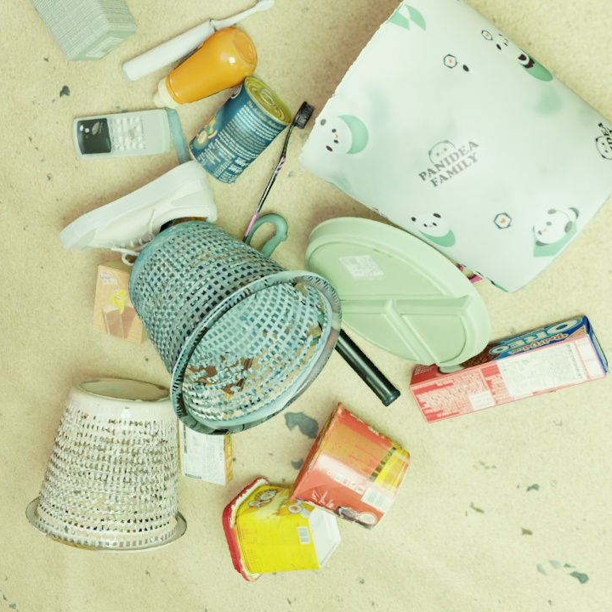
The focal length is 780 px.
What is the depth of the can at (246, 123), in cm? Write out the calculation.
Edge pixels: (275, 93), (203, 168)
Actual span across the line of sight ~ 12.6 cm
Span in the image = sqrt((275 - 203)**2 + (168 - 93)**2) = 104 px
Depth = focal length * actual span / span in the image = 780 * 12.6 / 104 = 94.5 cm
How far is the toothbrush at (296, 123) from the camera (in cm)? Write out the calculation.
Edge pixels: (310, 104), (244, 240)
Actual span across the line of sight ~ 18.6 cm
Span in the image = sqrt((310 - 244)**2 + (240 - 104)**2) = 151 px
Depth = focal length * actual span / span in the image = 780 * 18.6 / 151 = 96.1 cm
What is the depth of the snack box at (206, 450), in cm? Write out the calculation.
Edge pixels: (181, 423), (228, 482)
Actual span across the line of sight ~ 10.8 cm
Span in the image = sqrt((228 - 181)**2 + (482 - 423)**2) = 75 px
Depth = focal length * actual span / span in the image = 780 * 10.8 / 75 = 112.3 cm
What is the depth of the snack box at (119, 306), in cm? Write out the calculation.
Edge pixels: (115, 259), (135, 343)
Actual span across the line of sight ~ 11.8 cm
Span in the image = sqrt((135 - 115)**2 + (343 - 259)**2) = 86 px
Depth = focal length * actual span / span in the image = 780 * 11.8 / 86 = 107.0 cm
